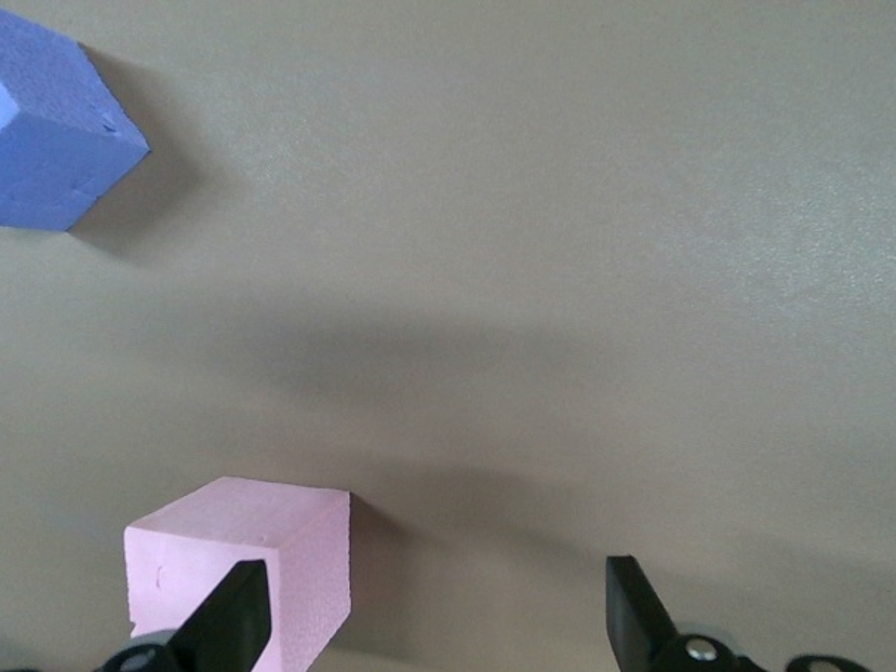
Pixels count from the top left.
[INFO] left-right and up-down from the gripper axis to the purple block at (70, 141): 147 mm left / 136 mm up.
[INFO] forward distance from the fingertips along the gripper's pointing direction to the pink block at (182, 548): 39 mm.
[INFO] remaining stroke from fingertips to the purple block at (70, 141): 75 mm.
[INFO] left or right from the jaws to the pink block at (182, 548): Left.
